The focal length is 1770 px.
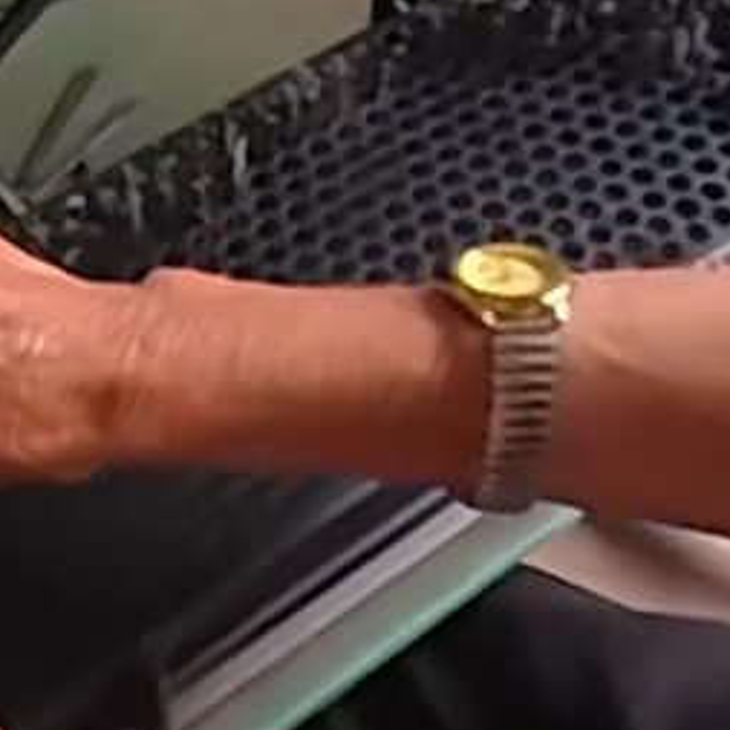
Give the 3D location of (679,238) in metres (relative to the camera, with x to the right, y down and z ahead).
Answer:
(0.095, -0.039, 0.547)

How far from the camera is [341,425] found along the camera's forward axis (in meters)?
0.399

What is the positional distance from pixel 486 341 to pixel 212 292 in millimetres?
66

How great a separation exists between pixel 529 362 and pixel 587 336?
0.014 m

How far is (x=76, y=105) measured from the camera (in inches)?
26.21

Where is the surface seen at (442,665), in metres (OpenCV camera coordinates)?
(0.024, 0.093, 0.571)

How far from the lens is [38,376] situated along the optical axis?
394 mm

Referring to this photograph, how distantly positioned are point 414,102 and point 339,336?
0.629 feet

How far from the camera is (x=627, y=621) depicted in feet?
1.912

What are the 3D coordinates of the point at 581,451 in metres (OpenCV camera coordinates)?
(0.049, 0.019, 0.415)

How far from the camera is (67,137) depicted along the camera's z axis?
653 mm

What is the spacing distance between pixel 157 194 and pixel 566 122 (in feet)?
0.452

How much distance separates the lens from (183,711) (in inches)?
19.84

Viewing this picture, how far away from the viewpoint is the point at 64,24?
2.272 ft

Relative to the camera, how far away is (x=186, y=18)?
0.698 metres

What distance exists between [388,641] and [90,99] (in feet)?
0.839

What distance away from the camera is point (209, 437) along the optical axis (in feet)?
1.305

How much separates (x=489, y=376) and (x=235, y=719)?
6.29 inches
